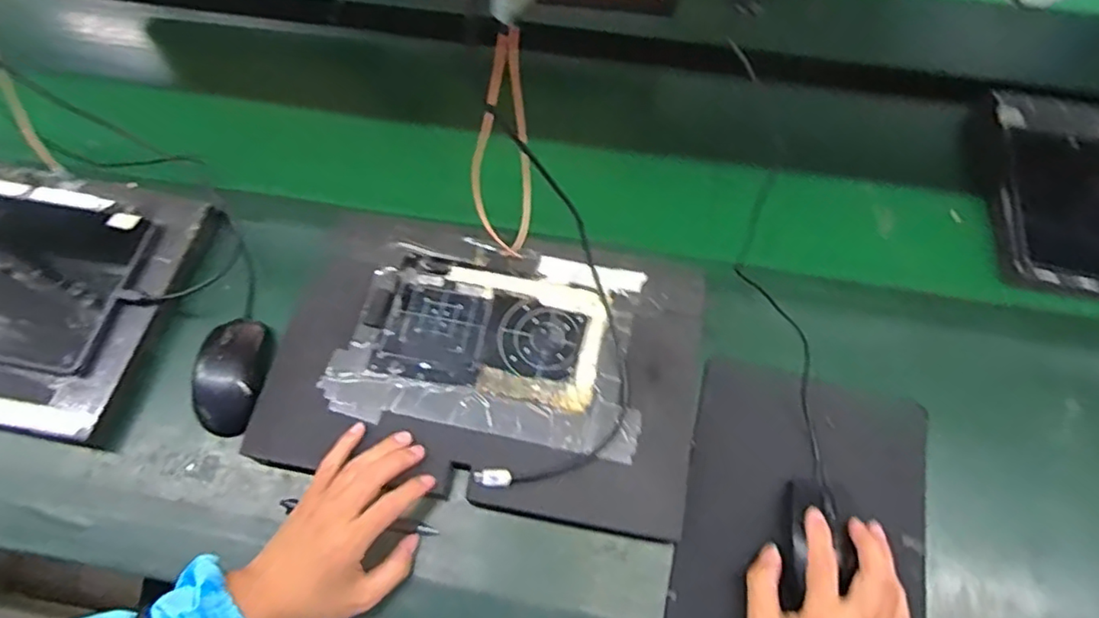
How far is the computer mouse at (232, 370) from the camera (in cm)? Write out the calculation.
Endpoints: (251, 318), (211, 433)
Physical size: about 11.3 cm
Apparent size = sqrt((251 - 211)^2 + (433 - 318)^2) = 122 px
Focal length: about 610 px
Depth = focal length * physical size / apparent size = 610 * 11.3 / 122 = 56.5 cm
